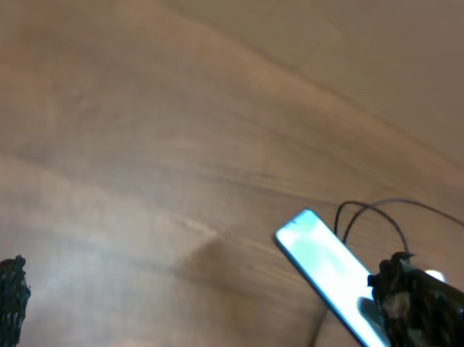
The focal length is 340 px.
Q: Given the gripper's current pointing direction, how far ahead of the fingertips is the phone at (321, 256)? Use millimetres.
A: Something like 200 mm.
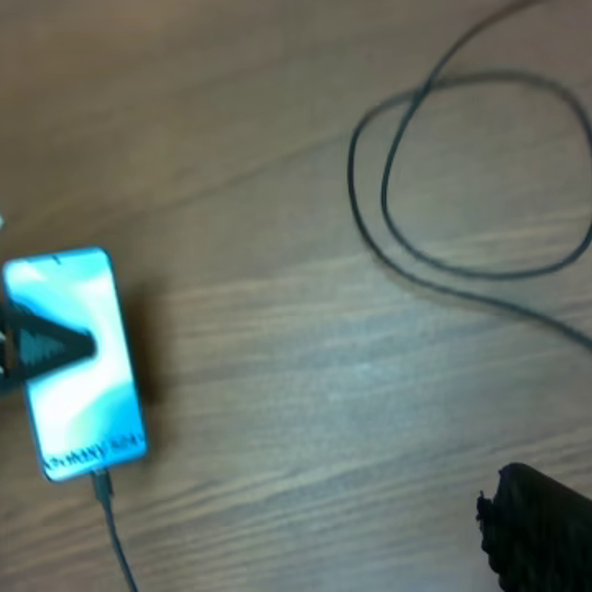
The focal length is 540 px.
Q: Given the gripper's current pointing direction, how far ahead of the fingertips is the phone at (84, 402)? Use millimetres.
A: Something like 238 mm.
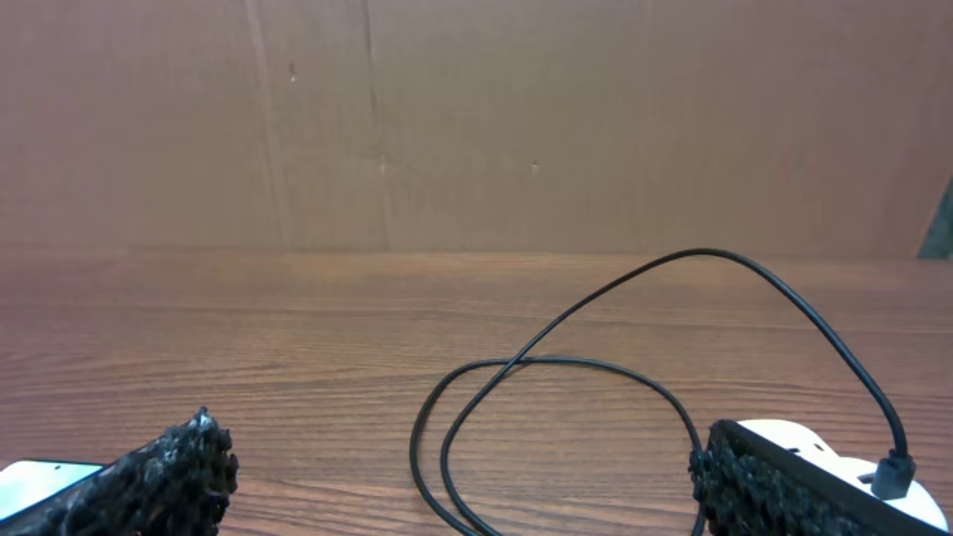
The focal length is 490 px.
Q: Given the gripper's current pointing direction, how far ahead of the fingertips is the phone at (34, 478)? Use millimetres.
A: Something like 153 mm.
